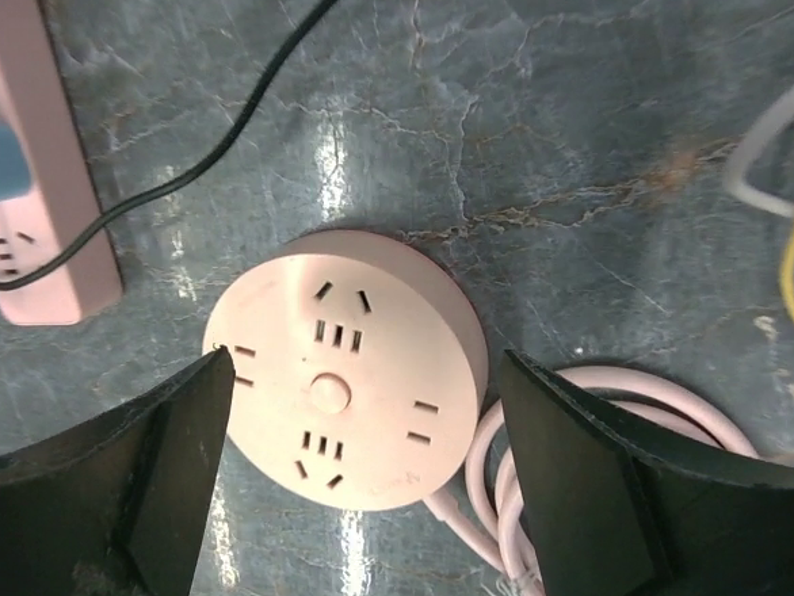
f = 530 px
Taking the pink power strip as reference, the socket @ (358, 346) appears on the right side in the photo.
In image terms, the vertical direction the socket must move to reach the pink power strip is up.
